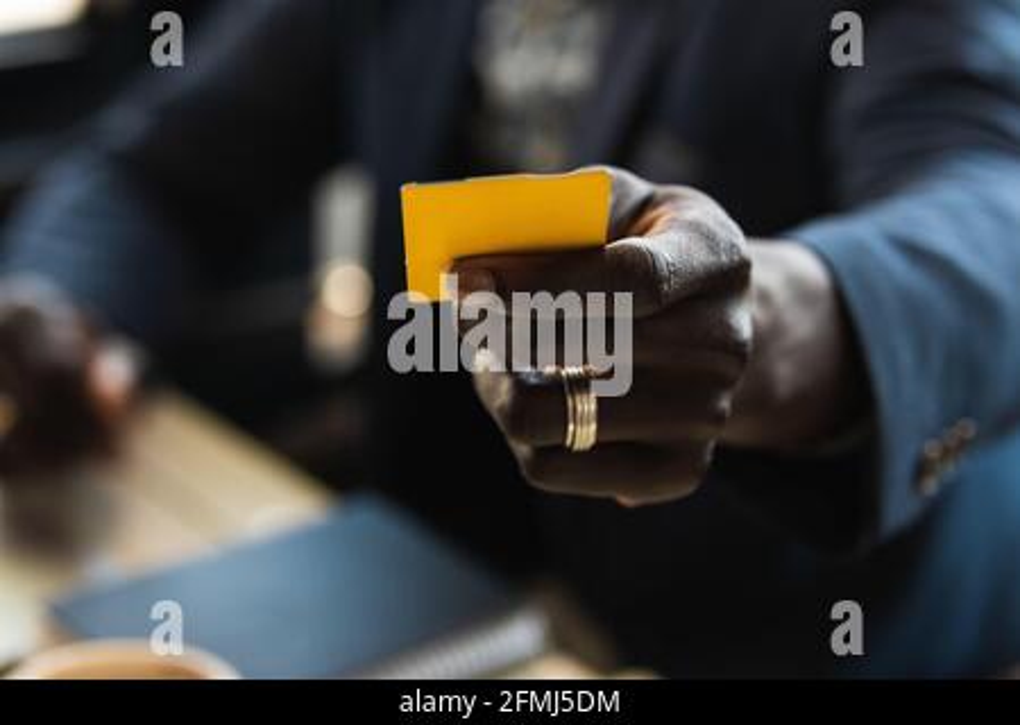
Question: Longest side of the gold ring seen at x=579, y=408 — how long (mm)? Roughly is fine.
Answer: 28

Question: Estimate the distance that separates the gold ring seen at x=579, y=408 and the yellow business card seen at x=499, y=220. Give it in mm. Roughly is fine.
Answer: 79

